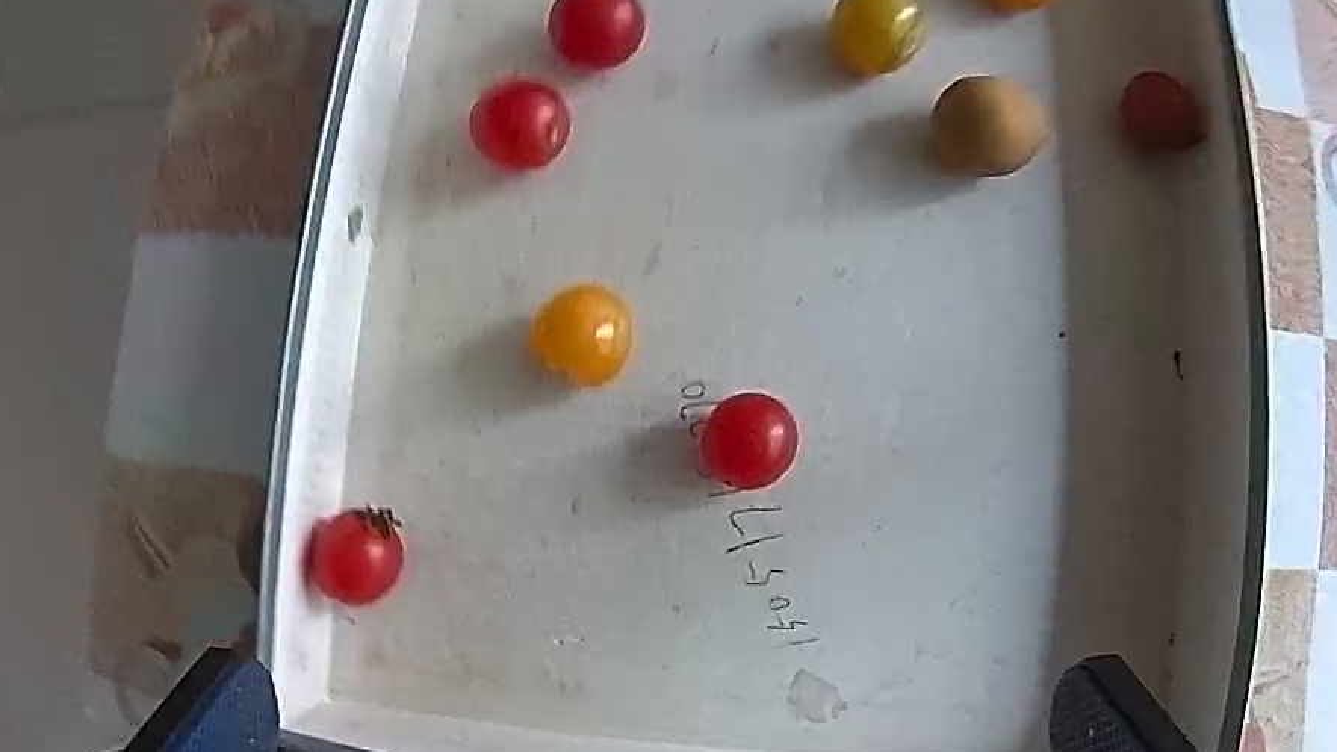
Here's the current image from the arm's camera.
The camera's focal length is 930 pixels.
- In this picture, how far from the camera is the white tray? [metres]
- 0.20 m
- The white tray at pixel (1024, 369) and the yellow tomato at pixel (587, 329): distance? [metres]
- 0.10 m
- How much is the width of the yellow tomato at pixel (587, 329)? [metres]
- 0.02 m
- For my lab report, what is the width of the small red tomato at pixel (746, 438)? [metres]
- 0.02 m
